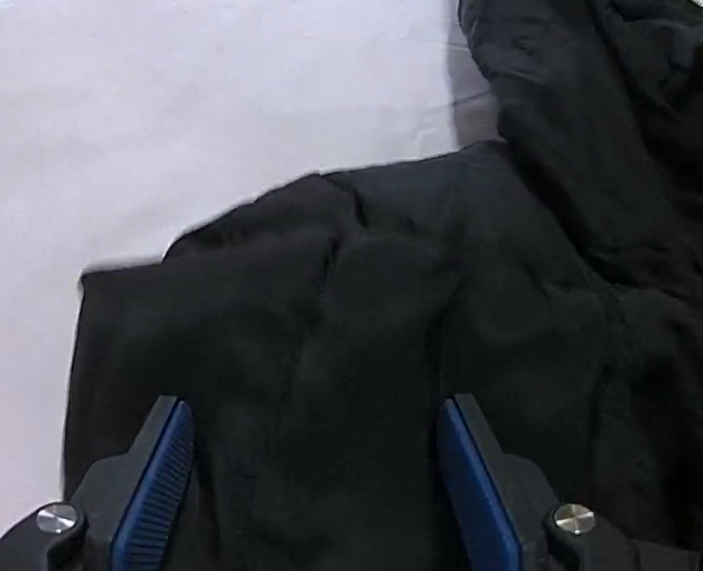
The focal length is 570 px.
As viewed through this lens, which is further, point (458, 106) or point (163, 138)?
point (458, 106)

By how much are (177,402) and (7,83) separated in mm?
214

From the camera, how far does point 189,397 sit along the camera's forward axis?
0.364 feet

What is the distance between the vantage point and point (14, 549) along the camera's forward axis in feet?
0.207

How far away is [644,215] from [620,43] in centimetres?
8.4

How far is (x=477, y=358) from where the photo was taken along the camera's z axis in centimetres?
12.2

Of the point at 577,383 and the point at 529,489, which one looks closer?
the point at 529,489

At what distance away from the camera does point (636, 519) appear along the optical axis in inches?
4.24

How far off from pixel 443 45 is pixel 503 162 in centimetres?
12.4

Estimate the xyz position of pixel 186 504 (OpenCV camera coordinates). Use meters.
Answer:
(-0.031, 0.042, 0.100)

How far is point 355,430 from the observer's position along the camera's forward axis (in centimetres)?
10.9

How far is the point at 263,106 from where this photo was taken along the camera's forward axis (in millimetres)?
238

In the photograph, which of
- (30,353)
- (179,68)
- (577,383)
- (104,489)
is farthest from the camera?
(179,68)

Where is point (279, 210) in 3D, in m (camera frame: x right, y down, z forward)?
(-0.020, -0.021, 0.158)

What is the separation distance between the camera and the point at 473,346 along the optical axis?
4.84 inches

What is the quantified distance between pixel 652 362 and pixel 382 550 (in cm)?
7.5

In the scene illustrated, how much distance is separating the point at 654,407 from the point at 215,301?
10.4cm

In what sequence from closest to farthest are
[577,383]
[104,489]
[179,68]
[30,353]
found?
[104,489], [577,383], [30,353], [179,68]

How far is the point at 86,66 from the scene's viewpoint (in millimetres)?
239

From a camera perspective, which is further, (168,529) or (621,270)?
(621,270)

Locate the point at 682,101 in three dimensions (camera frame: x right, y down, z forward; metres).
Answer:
(0.137, -0.073, 0.196)

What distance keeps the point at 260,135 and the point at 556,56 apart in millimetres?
124

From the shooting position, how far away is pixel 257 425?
108mm
